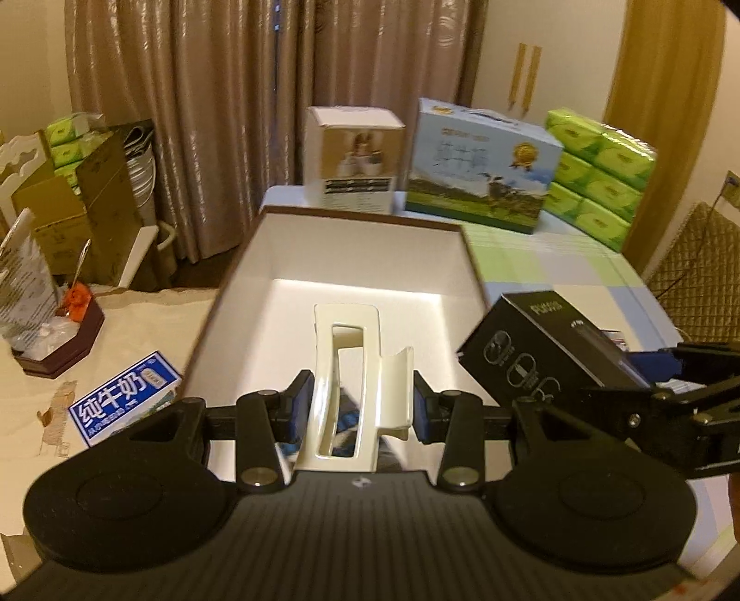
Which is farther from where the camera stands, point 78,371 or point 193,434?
point 78,371

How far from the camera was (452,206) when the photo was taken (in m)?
0.611

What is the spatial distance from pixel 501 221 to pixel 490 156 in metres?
0.136

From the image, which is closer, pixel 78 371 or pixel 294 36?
pixel 78 371

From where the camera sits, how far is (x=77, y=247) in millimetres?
703

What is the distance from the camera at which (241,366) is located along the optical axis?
0.346 meters

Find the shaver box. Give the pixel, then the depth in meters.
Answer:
(532,352), 0.133 meters

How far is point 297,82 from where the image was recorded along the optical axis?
45.01 inches

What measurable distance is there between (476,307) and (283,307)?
233 mm

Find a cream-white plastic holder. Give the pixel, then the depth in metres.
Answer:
(348, 312), 0.150 metres

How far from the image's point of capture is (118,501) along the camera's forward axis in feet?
0.137

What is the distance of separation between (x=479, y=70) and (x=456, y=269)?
1.175 metres

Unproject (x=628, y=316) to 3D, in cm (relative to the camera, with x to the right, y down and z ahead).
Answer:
(47.3, 4.1, 47.4)

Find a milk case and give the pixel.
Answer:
[481, 171]

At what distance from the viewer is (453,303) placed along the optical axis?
0.403m

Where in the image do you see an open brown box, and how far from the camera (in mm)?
[361,217], 396 mm

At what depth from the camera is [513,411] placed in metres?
0.088

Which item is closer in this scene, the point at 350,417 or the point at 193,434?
the point at 193,434

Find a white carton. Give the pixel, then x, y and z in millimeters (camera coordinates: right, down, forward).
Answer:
(354, 157), at (-10, -202, 489)

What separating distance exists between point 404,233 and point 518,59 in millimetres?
915

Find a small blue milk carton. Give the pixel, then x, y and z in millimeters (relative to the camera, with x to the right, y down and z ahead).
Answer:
(125, 398), at (-393, 176, 459)

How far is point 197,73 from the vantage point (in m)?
1.048

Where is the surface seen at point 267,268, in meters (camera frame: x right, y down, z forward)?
(-0.119, -0.031, 0.427)
